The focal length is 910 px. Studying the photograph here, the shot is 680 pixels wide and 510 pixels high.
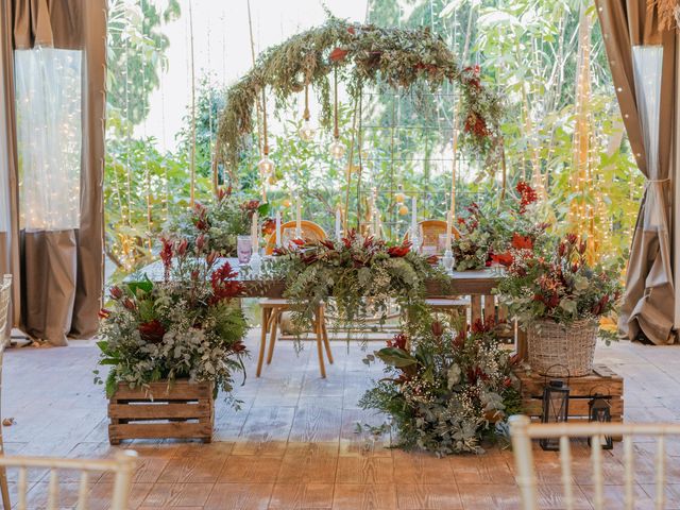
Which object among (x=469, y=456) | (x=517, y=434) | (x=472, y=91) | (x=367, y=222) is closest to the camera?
(x=517, y=434)

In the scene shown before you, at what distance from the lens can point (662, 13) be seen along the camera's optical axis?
5.56m

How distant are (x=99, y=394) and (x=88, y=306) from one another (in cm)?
144

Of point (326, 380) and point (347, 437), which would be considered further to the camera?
point (326, 380)

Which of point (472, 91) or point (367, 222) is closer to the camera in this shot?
point (472, 91)

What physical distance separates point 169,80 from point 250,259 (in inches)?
99.3

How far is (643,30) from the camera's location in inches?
228

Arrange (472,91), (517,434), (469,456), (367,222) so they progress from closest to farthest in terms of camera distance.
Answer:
1. (517,434)
2. (469,456)
3. (472,91)
4. (367,222)

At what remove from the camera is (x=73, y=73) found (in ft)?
19.6

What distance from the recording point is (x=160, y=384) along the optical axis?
3951 millimetres

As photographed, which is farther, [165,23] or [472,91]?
[165,23]

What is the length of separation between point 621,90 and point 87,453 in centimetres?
394

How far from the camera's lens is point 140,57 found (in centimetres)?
650

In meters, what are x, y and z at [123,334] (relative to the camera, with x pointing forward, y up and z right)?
(3.99, -0.35, -0.95)

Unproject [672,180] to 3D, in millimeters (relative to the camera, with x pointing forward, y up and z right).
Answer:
(5855, 482, 2136)

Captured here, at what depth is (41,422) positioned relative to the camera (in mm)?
4348

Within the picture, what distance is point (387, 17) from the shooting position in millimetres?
6375

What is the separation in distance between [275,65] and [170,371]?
5.94 feet

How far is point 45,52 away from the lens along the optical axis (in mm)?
5898

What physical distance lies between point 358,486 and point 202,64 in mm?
3856

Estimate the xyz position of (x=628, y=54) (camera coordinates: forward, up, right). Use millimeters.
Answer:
(5820, 1281, 1844)

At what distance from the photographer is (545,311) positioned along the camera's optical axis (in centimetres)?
391

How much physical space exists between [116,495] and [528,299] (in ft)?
8.72
